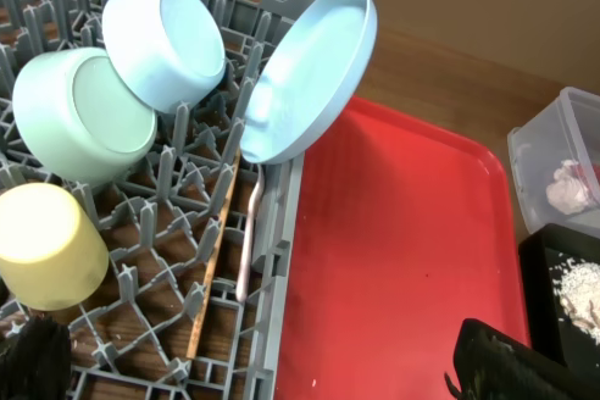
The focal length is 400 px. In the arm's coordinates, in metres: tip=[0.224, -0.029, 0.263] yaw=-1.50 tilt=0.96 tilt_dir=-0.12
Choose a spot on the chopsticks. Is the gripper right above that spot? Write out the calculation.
Chopsticks: pixel (214, 256)
Going straight down, the gripper lands at: (177, 386)
Gap right in the image ≈ 0.021 m
Gap up in the image ≈ 0.107 m
Image right, in the arm's axes = (cos(yaw), sin(yaw)) = (cos(-1.50), sin(-1.50)) = (0.071, -0.997)
Image up, in the arm's axes = (-sin(yaw), cos(yaw)) = (0.997, 0.071)
Move = gap right × image right + gap up × image up = 0.021 × (0.071, -0.997) + 0.107 × (0.997, 0.071) = (0.108, -0.013) m
Goal = tip + move = (0.224, -0.029) + (0.108, -0.013) = (0.332, -0.042) m
Distance to move = √(0.108² + (-0.013)²) = 0.109 m
Lined up (within 0.02 m)? 0.109 ≥ 0.02, so no
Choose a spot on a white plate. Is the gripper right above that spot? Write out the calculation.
White plate: pixel (311, 71)
Going straight down, the gripper lands at: (177, 386)
Gap right in the image ≈ 0.095 m
Gap up in the image ≈ 0.283 m
Image right, in the arm's axes = (cos(yaw), sin(yaw)) = (cos(-1.50), sin(-1.50)) = (0.071, -0.997)
Image up, in the arm's axes = (-sin(yaw), cos(yaw)) = (0.997, 0.071)
Move = gap right × image right + gap up × image up = 0.095 × (0.071, -0.997) + 0.283 × (0.997, 0.071) = (0.289, -0.075) m
Goal = tip + move = (0.224, -0.029) + (0.289, -0.075) = (0.513, -0.104) m
Distance to move = √(0.289² + (-0.075)²) = 0.299 m
Lined up (within 0.02 m)? 0.299 ≥ 0.02, so no
